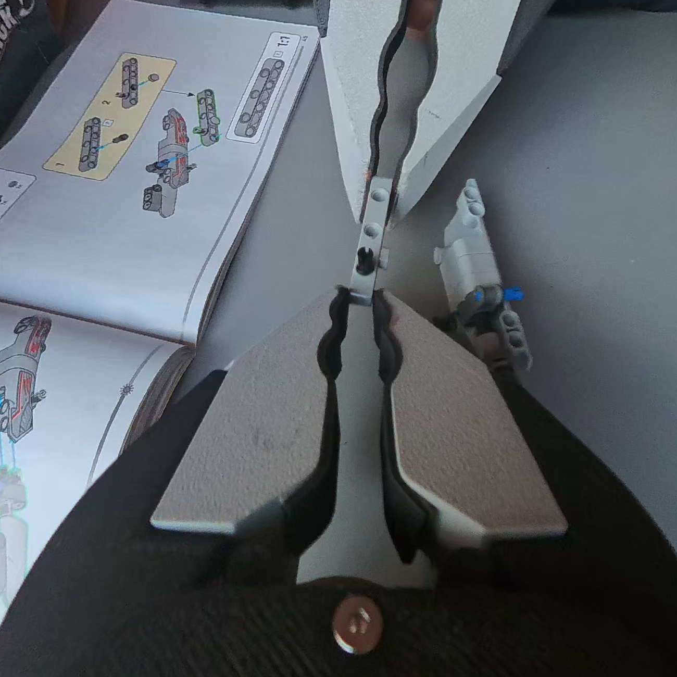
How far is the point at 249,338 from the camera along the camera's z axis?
0.174m

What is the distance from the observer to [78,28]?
0.803ft

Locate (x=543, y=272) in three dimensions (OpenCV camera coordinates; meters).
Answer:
(0.091, -0.029, 0.178)

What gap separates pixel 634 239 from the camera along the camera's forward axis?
0.181m

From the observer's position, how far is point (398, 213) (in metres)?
0.163

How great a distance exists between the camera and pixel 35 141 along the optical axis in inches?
8.35

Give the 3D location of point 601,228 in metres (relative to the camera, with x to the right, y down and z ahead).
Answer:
(0.121, -0.051, 0.184)

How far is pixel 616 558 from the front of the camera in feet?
0.192

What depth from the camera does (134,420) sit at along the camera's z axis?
14.1 cm

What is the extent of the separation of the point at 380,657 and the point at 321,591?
0.40 inches

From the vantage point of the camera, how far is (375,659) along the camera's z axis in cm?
4.8

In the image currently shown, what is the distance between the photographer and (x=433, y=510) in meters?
0.067

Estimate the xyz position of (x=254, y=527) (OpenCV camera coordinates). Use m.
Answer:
(-0.013, 0.029, 0.066)
